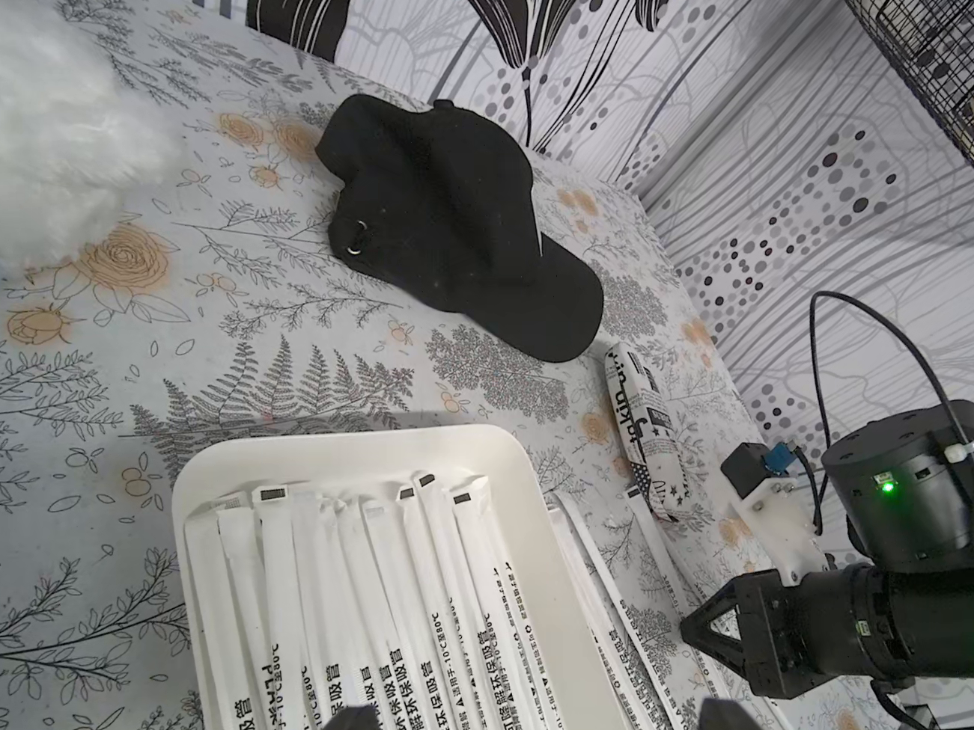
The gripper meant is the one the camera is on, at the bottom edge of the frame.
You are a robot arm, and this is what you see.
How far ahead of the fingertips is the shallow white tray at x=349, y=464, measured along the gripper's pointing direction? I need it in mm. 171 mm.
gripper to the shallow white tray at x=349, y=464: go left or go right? Left.
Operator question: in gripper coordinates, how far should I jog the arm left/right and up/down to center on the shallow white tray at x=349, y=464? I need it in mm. 95 mm left, 44 mm down.
